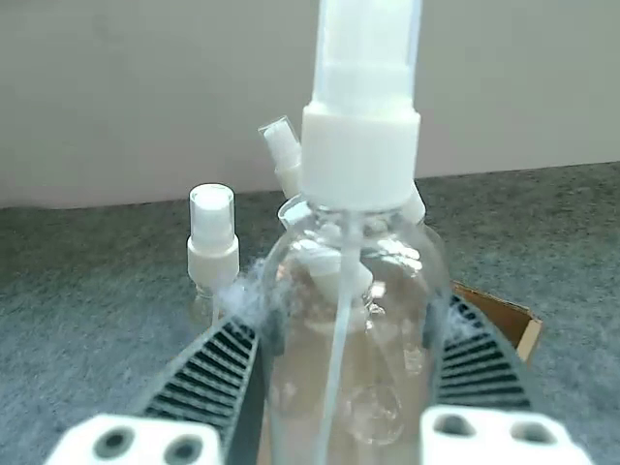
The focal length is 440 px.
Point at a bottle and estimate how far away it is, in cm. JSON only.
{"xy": [211, 242], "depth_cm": 18.1}
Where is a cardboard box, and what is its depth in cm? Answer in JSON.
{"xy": [515, 320], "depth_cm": 23.5}
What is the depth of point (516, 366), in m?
0.09
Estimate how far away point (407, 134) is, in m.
0.08
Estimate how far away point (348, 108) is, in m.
0.08
